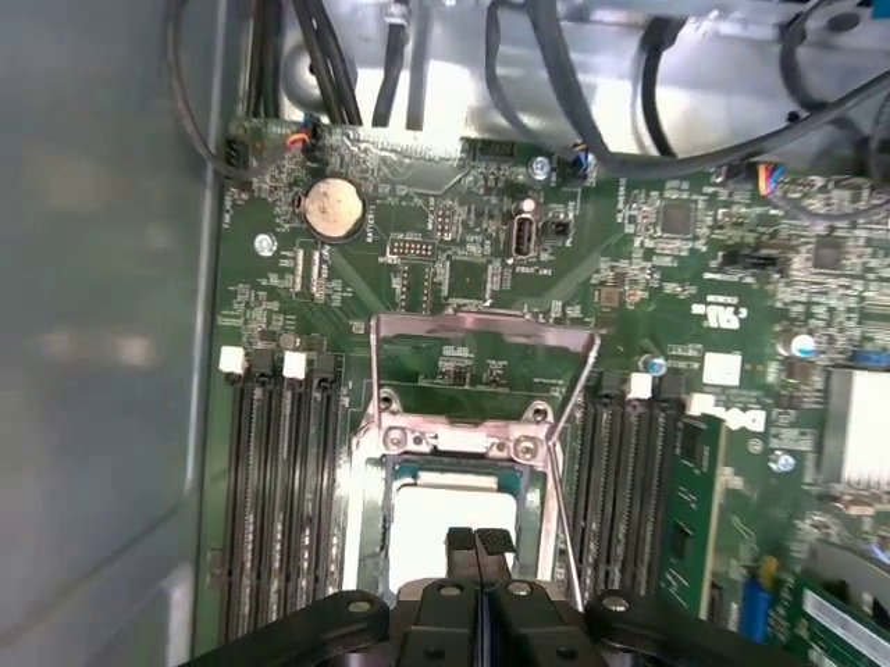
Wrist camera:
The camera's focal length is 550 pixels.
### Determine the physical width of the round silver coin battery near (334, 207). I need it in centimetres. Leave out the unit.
2

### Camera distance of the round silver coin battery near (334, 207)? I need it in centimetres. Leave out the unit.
19

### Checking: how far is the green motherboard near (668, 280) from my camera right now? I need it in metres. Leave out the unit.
0.20

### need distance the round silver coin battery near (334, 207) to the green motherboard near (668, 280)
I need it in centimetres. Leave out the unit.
12

